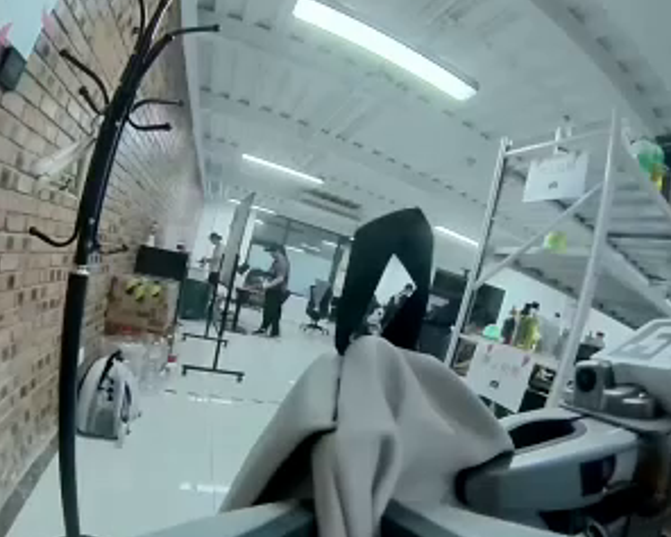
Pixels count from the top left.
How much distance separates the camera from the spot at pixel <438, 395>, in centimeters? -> approx. 12.0 cm
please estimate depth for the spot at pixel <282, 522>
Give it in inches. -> approx. 2.9 in
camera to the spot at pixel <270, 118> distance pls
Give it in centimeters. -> approx. 421.2 cm
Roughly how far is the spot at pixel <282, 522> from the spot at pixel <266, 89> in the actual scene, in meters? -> approx. 4.233 m
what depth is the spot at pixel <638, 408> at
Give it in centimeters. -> approx. 15.1 cm
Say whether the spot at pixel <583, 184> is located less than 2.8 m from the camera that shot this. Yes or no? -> yes
